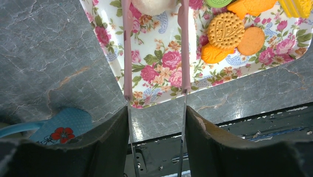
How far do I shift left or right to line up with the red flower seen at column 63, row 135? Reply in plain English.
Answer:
My estimate is 112 millimetres to the left.
